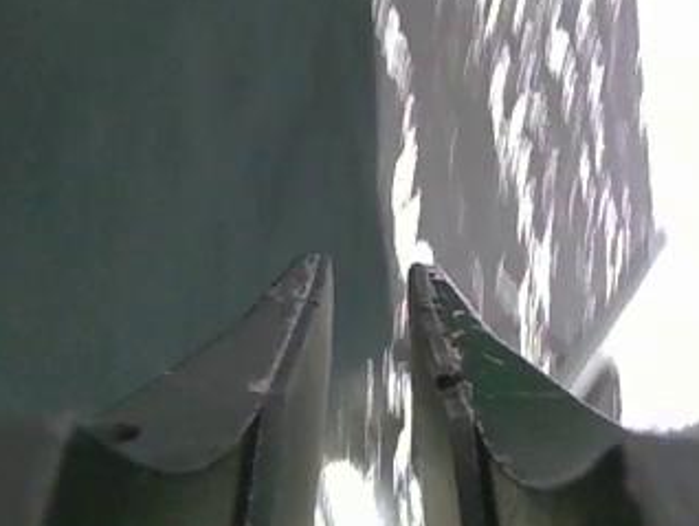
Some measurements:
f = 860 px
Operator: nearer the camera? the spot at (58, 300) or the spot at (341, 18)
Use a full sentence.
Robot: Of the spot at (58, 300) and the spot at (341, 18), nearest the camera position is the spot at (58, 300).
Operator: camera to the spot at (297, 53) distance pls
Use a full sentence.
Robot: Measured from the camera, the spot at (297, 53) is 14.8 inches away.
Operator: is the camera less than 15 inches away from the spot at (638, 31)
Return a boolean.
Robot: false
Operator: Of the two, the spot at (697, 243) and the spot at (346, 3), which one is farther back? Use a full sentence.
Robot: Between the spot at (697, 243) and the spot at (346, 3), the greater distance from the camera belongs to the spot at (697, 243).
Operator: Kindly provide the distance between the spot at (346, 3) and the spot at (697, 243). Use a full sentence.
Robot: The real-world distance between the spot at (346, 3) and the spot at (697, 243) is approximately 24.1 inches.
